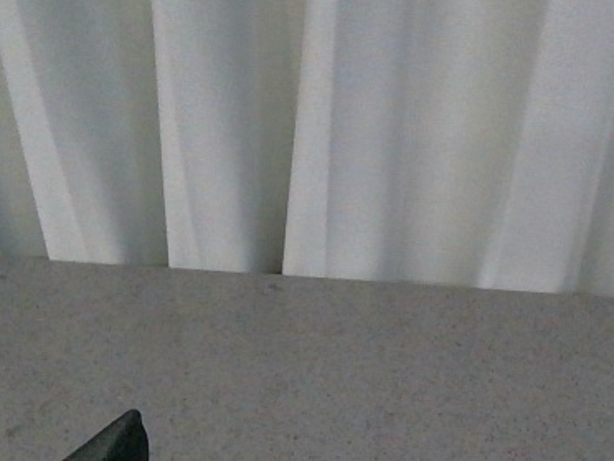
> depth of the surface at [566, 146]
(A) 5.9 cm
(B) 58.9 cm
(C) 27.3 cm
(D) 12.7 cm
(B)
> Depth of the surface at [575, 283] from the viewer?
(A) 98.6 cm
(B) 67.6 cm
(B)
> Estimate the true distance between the surface at [142, 38] and the surface at [510, 349].
(A) 27.9 cm
(B) 43.5 cm
(B)
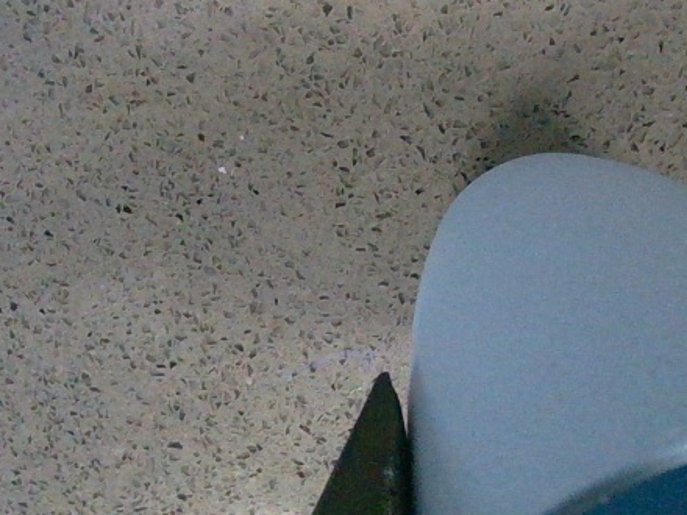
> depth of the surface at [67, 467]
(A) 38.9 cm
(B) 19.4 cm
(C) 27.5 cm
(B)
> Depth of the surface at [197, 142] from the viewer?
(A) 30.3 cm
(B) 10.2 cm
(C) 17.6 cm
(C)
> Estimate the true distance between the surface at [197, 142] and the surface at [425, 75].
(A) 3.7 cm
(B) 6.6 cm
(C) 2.1 cm
(B)
